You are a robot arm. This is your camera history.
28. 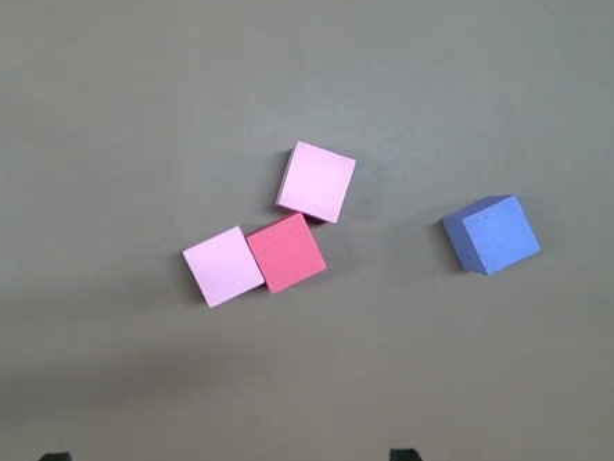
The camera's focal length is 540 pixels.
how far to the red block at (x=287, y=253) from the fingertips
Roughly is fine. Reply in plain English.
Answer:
Distance from the claw tips to the red block at (x=287, y=253) is estimated at 358 millimeters.
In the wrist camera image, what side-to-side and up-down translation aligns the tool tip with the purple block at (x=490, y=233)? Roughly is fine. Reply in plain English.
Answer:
To aim the arm at the purple block at (x=490, y=233), jog it 230 millimeters to the right and 45 millimeters up.
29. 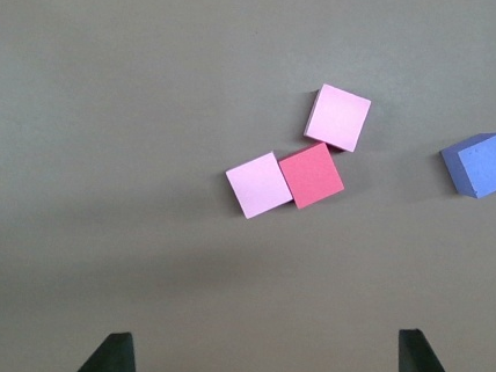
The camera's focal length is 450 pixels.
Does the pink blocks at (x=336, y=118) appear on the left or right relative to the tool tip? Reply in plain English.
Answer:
In this image, the pink blocks at (x=336, y=118) sit on the gripper's right.
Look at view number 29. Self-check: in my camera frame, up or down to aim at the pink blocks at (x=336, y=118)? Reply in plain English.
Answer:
Pointing the TCP at the pink blocks at (x=336, y=118) means moving it in the image up.
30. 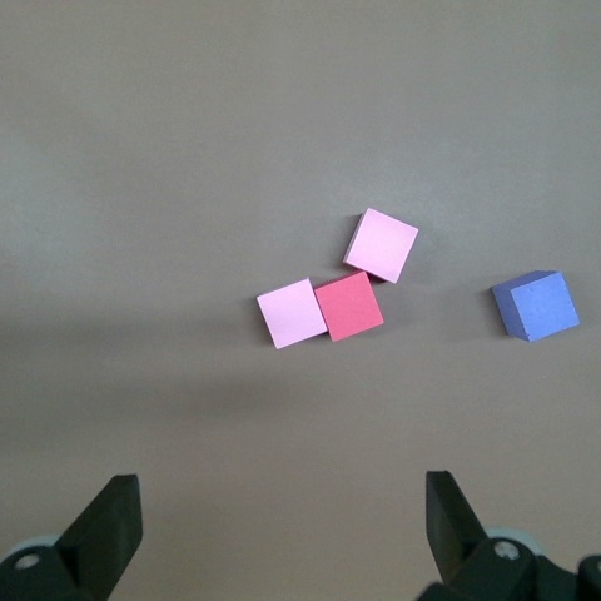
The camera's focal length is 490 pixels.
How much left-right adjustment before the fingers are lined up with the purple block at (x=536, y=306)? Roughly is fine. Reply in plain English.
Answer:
To line the gripper up with the purple block at (x=536, y=306), it needs to move 249 millimeters to the right.
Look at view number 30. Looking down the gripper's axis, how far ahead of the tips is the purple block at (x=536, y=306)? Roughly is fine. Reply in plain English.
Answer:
The forward offset of the purple block at (x=536, y=306) from the gripper's fingertips along the gripper's axis is 354 millimeters.
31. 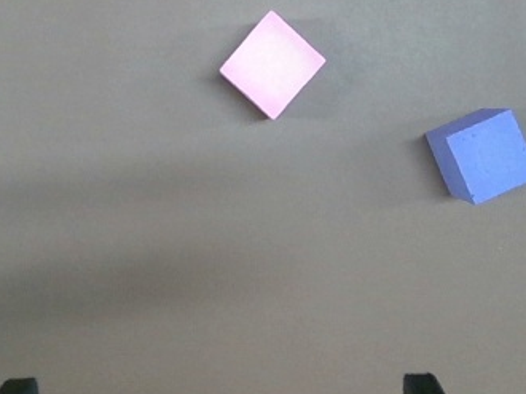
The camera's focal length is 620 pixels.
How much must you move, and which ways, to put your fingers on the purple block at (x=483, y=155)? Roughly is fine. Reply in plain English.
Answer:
The hand-frame displacement from the fingertips to the purple block at (x=483, y=155) is 190 millimeters to the right, 24 millimeters up and 334 millimeters forward.
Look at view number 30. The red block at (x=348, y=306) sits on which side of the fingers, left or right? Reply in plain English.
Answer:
To line up with the red block at (x=348, y=306), the gripper must shift right.
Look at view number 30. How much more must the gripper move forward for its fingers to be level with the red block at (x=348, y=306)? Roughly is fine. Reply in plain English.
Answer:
Only counting the approach direction, the red block at (x=348, y=306) is forward of the fingertip plane by 358 millimeters.
